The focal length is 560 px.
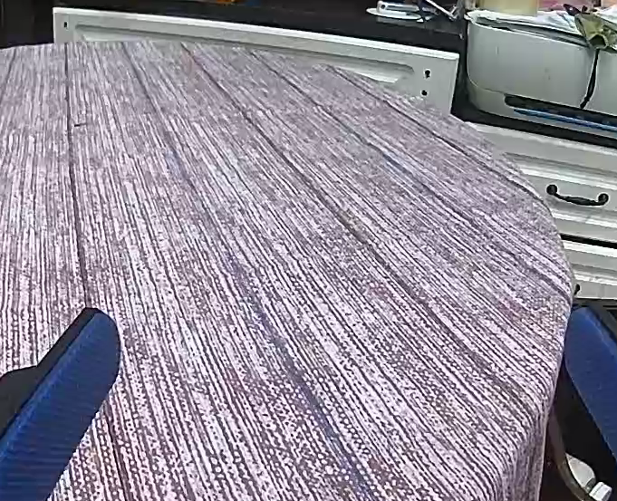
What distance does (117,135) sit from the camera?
456 millimetres

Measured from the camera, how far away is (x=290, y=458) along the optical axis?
0.208 m

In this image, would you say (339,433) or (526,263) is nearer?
(339,433)

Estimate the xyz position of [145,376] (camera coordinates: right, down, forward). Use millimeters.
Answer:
(-72, 58, 237)

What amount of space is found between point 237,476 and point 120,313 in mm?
112

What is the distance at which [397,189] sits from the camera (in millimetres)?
411

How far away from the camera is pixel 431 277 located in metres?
0.317

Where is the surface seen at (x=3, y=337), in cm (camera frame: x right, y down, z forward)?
(-14.9, 4.8, 24.2)

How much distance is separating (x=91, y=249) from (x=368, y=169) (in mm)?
223

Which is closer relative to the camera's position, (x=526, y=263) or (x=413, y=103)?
(x=526, y=263)

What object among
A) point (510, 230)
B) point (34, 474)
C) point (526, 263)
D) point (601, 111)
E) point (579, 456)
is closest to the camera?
point (34, 474)

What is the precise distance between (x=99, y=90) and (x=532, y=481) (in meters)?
0.541

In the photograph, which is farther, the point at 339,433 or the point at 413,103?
the point at 413,103

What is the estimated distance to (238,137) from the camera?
0.472 meters

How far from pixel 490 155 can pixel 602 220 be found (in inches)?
20.80

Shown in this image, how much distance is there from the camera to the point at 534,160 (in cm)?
85.5

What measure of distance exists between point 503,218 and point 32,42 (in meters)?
1.506

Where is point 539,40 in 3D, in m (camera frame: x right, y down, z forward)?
(0.336, -0.297, 0.716)

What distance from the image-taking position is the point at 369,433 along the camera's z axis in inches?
8.71

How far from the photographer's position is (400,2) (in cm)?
93.8

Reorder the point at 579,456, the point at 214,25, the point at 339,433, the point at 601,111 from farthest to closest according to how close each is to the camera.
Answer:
the point at 214,25 → the point at 601,111 → the point at 579,456 → the point at 339,433

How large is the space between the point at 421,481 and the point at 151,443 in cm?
10.5

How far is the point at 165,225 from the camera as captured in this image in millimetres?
343
